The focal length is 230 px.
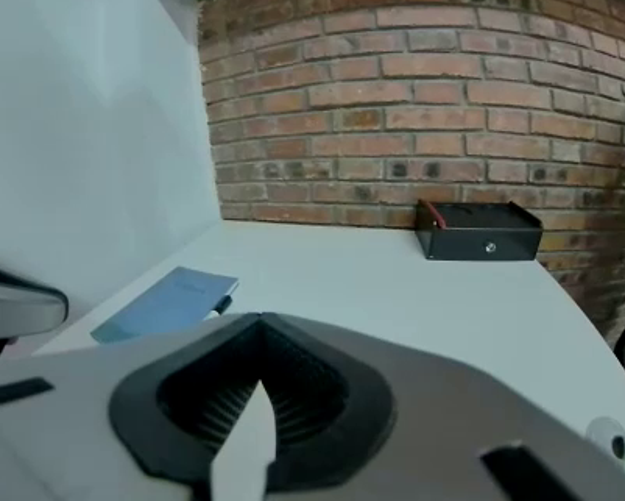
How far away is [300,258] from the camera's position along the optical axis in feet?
1.611

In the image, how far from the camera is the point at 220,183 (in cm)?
63.6

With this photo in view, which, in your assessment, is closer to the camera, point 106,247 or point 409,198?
point 106,247

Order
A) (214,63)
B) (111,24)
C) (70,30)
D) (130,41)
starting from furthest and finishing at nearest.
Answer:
1. (214,63)
2. (130,41)
3. (111,24)
4. (70,30)

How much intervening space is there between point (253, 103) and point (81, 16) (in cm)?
44.4

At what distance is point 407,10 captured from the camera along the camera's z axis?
35.1 cm

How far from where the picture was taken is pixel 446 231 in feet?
1.417

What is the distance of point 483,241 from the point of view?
426 millimetres

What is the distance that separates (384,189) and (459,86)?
295 millimetres

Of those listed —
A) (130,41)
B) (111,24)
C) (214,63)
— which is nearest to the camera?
(111,24)

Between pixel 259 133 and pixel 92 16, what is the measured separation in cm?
47.7

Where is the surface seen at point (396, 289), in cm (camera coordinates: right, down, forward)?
(13.9, 6.6, 39.6)

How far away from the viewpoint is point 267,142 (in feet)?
1.824

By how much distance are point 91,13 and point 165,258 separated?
1.915ft

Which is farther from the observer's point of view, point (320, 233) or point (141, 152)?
point (320, 233)

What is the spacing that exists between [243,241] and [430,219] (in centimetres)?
41.7

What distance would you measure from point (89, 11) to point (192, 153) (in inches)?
16.54

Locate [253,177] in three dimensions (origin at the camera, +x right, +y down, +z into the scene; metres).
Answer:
(-0.160, -0.199, 0.608)

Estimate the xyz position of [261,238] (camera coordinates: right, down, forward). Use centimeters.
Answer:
(-12.6, -2.9, 57.4)

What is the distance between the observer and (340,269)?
454 mm

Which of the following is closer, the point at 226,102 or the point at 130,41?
the point at 130,41

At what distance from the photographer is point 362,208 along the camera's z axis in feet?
1.941

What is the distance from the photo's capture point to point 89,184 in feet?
0.996
